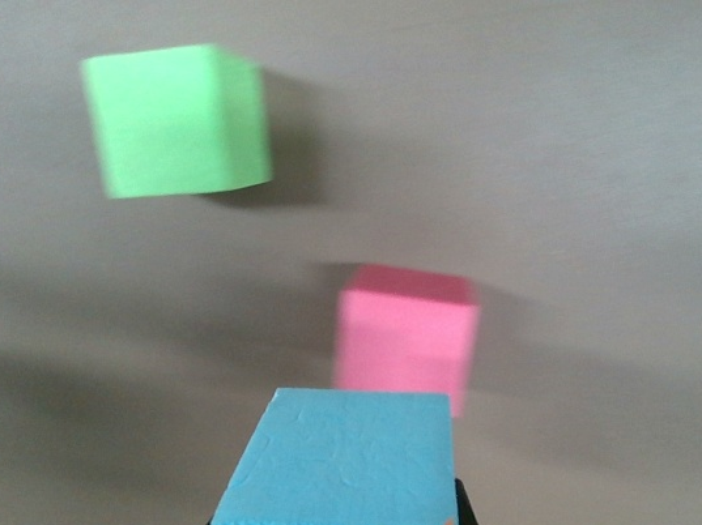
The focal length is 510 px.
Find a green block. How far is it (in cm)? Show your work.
Position in the image: (174, 120)
Edge pixels: (169, 47), (186, 194)
Size in the image = √((186 - 169)² + (194 - 47)²) = 148 px
Physical size ≈ 5.9 cm
Distance = focal length · physical size / size in the image = 510 · 5.9 / 148 = 20.3 cm
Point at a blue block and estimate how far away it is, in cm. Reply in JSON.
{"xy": [341, 503], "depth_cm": 12.3}
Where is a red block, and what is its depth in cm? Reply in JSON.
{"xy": [405, 333], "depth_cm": 24.0}
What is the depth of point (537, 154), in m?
0.261
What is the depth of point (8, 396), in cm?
35.6
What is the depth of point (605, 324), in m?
0.285
